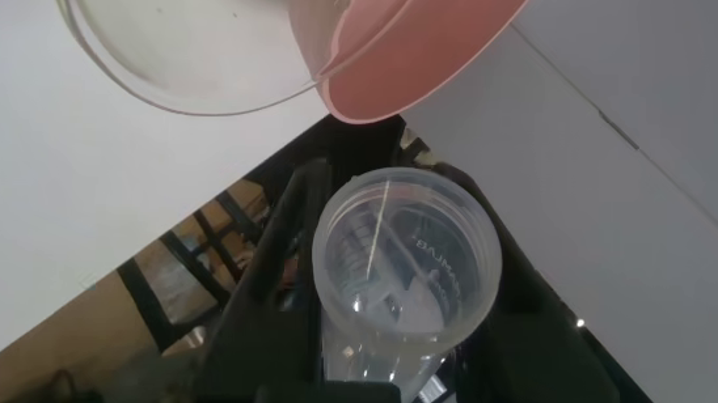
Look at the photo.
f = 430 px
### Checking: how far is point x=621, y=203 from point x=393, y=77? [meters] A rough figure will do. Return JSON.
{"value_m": 0.29}

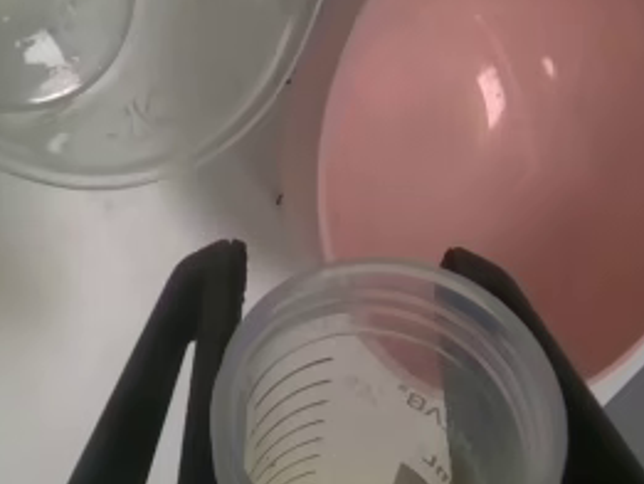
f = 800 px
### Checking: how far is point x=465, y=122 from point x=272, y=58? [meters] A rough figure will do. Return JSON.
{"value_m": 0.07}

